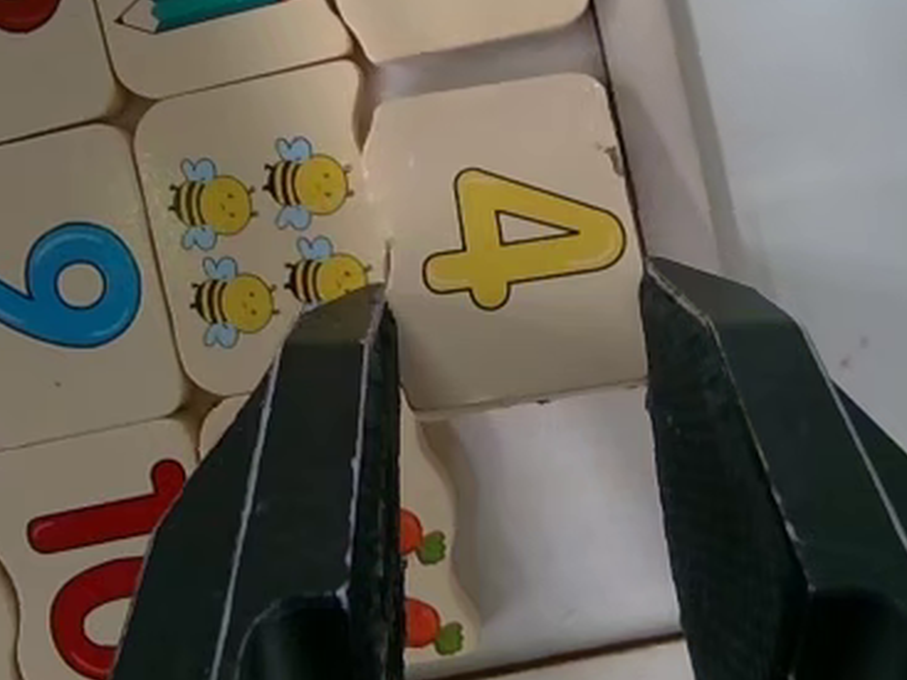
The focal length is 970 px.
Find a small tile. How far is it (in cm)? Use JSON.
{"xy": [33, 236], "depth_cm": 11.4}
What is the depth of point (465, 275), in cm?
10.0
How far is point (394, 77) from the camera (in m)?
0.11
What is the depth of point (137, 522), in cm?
11.5
